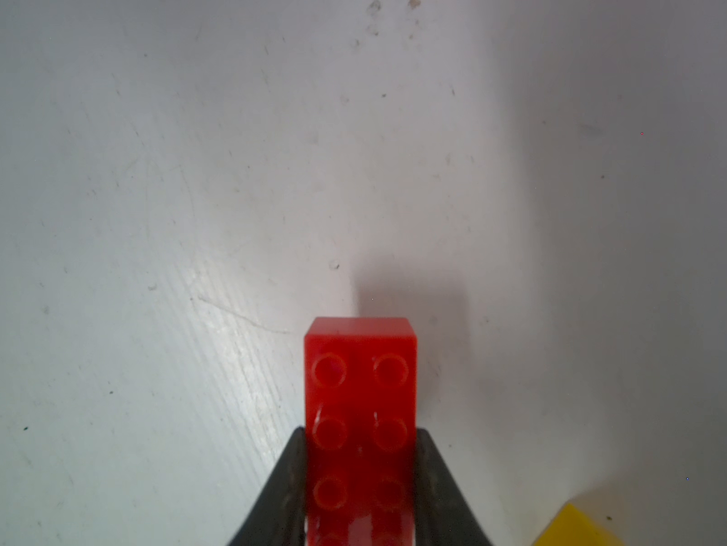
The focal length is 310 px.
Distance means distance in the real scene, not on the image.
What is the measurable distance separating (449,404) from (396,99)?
11.7 centimetres

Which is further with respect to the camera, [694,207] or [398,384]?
[694,207]

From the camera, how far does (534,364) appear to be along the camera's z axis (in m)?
0.13

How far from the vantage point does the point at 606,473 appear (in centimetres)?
13.5

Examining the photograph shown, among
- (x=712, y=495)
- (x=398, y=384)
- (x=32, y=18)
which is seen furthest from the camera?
(x=712, y=495)

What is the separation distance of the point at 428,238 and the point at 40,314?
0.16 meters

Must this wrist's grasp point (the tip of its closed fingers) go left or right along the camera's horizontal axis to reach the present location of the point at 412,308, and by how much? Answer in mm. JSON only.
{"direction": "right", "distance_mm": 22}

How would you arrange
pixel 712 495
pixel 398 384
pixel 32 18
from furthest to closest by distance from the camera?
pixel 712 495
pixel 32 18
pixel 398 384

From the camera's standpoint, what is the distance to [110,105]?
0.378 ft

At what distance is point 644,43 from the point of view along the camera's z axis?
117 millimetres

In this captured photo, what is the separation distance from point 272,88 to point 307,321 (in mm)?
85

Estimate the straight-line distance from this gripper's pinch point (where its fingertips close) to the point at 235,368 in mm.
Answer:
62

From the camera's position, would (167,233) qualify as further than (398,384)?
Yes

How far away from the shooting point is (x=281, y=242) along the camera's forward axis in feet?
0.40

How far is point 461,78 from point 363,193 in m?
0.06

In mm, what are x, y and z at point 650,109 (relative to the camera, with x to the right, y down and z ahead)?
(110, -59, 119)

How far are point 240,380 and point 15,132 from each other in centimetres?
12.7

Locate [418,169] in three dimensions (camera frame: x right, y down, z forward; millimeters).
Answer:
(21, -37, 120)

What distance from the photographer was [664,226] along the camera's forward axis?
12.4cm

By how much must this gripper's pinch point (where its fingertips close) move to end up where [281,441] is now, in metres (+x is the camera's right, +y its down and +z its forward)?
(-0.034, 0.017, 0.036)

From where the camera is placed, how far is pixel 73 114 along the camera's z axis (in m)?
0.12

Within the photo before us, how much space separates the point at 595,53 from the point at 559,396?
126 millimetres

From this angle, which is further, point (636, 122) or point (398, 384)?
point (636, 122)

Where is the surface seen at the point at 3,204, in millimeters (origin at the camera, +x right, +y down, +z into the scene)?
(-145, -26, 119)

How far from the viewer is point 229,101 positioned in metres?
0.12

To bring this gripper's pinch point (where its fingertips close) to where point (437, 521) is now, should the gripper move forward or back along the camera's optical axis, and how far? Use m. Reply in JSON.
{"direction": "back", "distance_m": 0.031}

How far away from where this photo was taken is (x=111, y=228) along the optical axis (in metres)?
0.12
